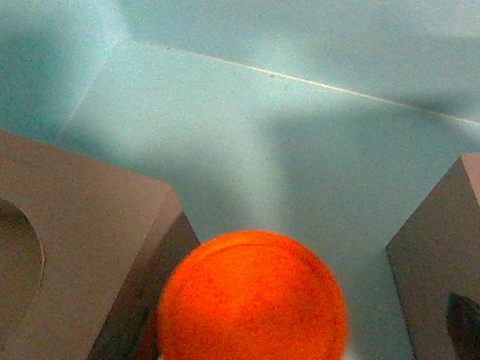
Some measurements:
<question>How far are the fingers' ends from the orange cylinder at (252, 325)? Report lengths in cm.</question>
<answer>0.9 cm</answer>
